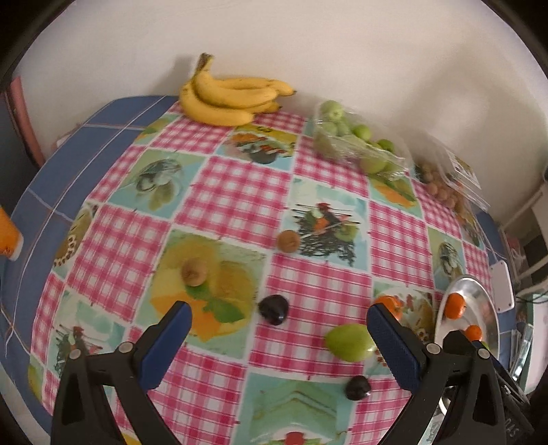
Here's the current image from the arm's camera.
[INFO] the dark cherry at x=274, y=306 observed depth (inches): 7
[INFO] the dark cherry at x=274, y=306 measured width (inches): 1
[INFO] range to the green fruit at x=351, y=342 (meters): 0.17
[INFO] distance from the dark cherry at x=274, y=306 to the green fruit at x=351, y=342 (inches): 3
